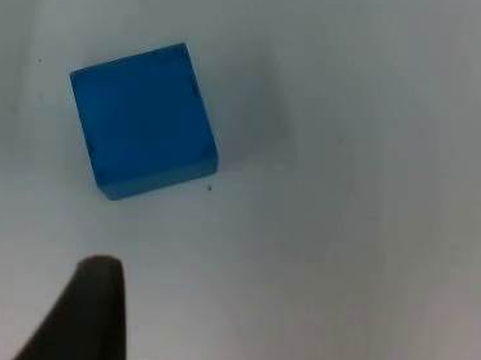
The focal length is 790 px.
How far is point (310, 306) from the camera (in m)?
0.33
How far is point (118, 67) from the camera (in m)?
0.31
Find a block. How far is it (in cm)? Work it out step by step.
Location: (140, 118)
Edge pixels: (84, 137), (205, 107)
Size in pixels = √((205 − 84)² + (137 − 107)²) = 125 px
True size ≈ 4.9 cm
Distance = focal length × true size ÷ size in pixels = 790 × 4.9 ÷ 125 = 31.0 cm
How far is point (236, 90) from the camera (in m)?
0.36
